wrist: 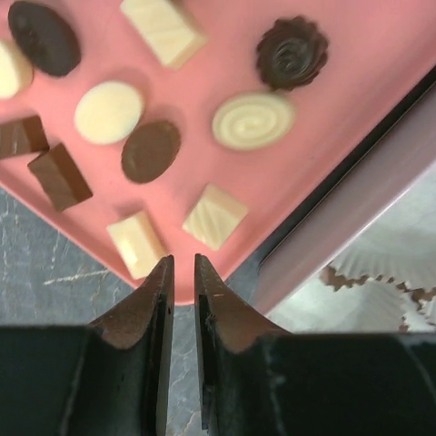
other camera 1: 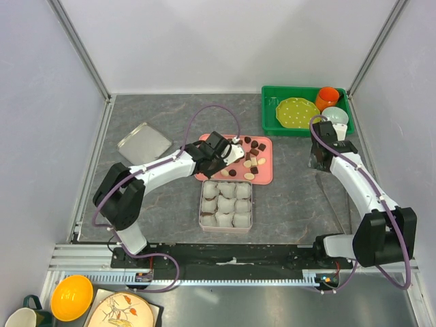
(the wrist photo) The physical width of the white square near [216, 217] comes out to 2 cm.
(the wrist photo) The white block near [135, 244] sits 20 cm from the camera.
